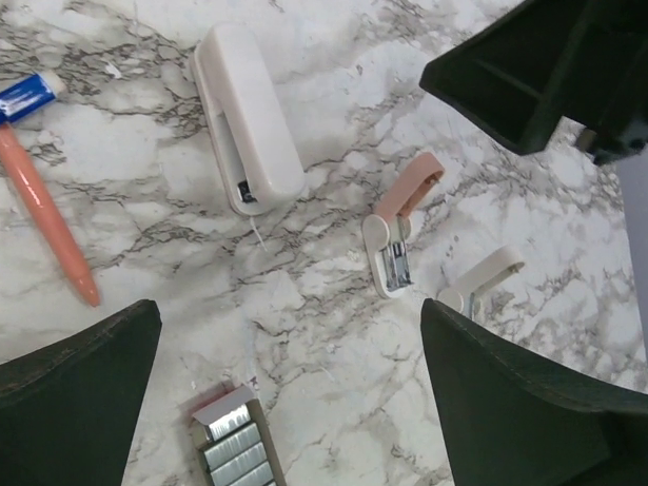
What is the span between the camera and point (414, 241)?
1.233ft

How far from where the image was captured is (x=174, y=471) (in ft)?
0.799

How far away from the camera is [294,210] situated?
308 mm

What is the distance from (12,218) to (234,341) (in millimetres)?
133

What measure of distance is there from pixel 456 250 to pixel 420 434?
158 millimetres

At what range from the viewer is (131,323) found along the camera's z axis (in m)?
0.122

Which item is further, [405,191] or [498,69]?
[405,191]

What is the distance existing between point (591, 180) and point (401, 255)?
1.240 feet

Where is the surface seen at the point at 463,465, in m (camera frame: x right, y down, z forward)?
(0.034, 0.054, 0.110)

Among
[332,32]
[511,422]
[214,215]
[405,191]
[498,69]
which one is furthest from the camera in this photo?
[332,32]

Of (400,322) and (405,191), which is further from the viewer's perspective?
(400,322)

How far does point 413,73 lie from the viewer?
15.59 inches

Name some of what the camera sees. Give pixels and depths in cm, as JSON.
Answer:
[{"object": "orange pen", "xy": [18, 173], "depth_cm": 20.7}]

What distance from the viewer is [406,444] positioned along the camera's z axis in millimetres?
348

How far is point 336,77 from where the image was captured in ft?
1.123

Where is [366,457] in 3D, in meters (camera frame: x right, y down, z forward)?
(0.030, 0.154, 0.325)

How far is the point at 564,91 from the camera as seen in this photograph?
0.596ft

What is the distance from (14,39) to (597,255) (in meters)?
0.617
